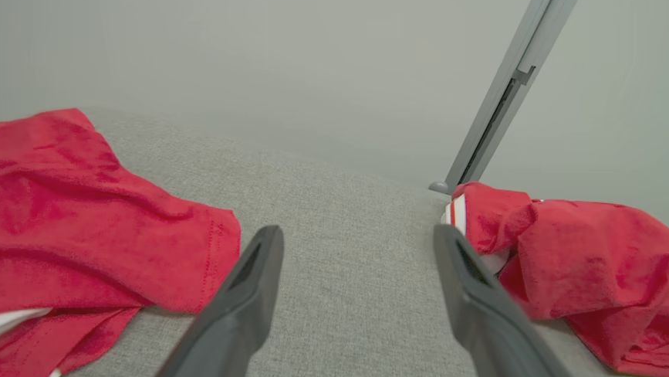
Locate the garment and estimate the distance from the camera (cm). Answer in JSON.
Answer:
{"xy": [606, 277], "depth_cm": 22.9}

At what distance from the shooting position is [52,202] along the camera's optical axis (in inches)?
7.87

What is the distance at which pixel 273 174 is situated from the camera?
0.366m

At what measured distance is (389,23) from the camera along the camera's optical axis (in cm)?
63.8

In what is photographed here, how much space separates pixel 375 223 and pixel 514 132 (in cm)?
50.6

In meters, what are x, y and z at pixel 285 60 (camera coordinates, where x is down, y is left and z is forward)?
(-0.222, 0.082, 0.683)

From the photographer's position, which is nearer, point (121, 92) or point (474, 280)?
point (474, 280)

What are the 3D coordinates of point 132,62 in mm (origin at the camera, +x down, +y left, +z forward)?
(-222, 356, 709)

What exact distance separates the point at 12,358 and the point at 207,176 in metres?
0.191

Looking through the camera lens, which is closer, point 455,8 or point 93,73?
point 455,8

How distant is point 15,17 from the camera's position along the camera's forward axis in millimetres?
687

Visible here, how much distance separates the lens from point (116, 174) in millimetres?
215

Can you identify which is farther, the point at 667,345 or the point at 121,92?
the point at 121,92

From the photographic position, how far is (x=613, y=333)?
23.2 centimetres

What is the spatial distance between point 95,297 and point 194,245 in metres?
0.055

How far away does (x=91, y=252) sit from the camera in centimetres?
18.4

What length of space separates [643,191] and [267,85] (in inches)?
31.01

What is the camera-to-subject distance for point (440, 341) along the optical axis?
0.741 feet
